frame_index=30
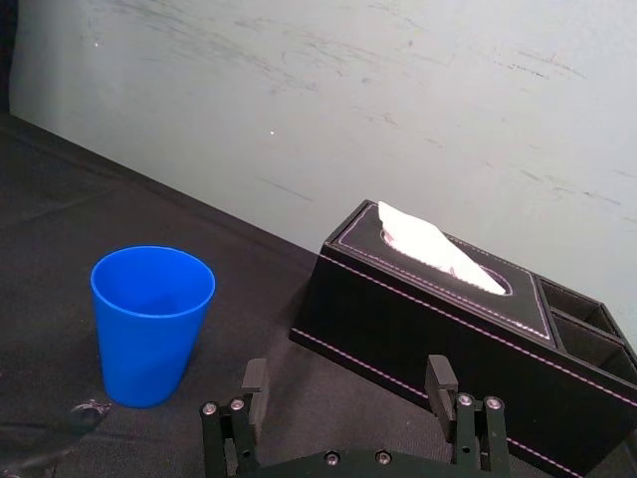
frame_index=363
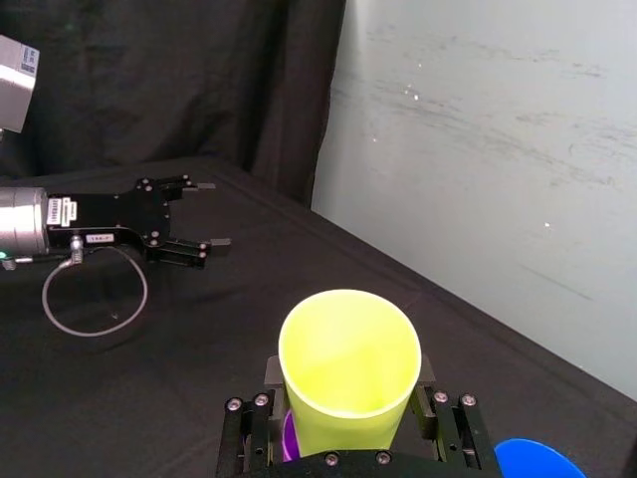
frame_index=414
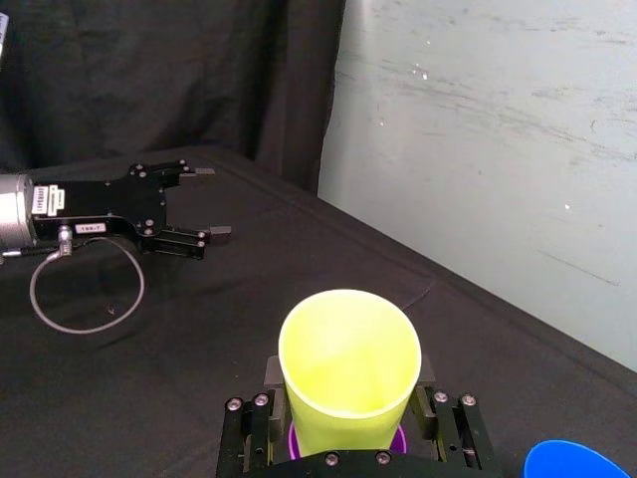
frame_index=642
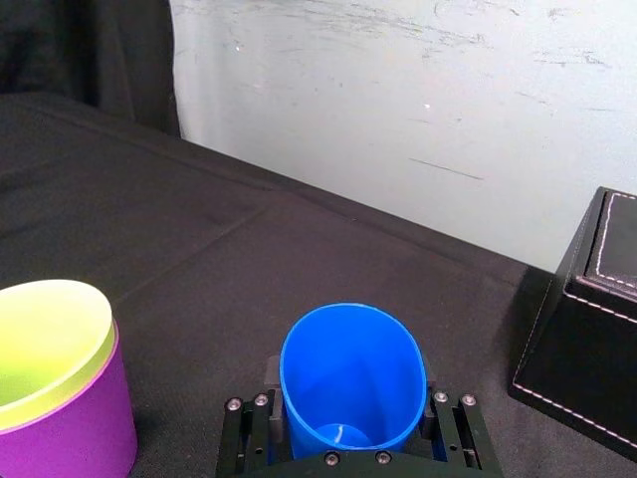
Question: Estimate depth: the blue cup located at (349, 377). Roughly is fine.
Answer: 19 cm

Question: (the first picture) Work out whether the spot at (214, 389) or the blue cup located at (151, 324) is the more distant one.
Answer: the spot at (214, 389)

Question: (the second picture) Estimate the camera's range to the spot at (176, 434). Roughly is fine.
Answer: 31 cm

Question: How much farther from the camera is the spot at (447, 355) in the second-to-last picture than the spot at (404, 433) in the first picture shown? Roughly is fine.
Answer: 10 cm

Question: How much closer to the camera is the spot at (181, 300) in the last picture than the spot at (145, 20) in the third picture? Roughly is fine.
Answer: 36 cm

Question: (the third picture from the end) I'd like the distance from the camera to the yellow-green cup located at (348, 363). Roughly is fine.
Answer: 19 cm

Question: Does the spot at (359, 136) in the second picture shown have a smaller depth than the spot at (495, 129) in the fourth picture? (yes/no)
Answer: no

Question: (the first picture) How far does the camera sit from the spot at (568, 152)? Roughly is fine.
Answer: 55 cm

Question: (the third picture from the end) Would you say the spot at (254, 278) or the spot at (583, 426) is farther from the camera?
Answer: the spot at (254, 278)

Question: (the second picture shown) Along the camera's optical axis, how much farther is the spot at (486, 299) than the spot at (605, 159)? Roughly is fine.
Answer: 20 cm

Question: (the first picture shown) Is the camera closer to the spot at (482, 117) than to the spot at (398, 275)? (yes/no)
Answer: no

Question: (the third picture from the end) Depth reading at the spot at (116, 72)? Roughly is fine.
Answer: 69 cm

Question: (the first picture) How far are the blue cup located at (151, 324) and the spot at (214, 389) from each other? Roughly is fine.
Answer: 9 cm

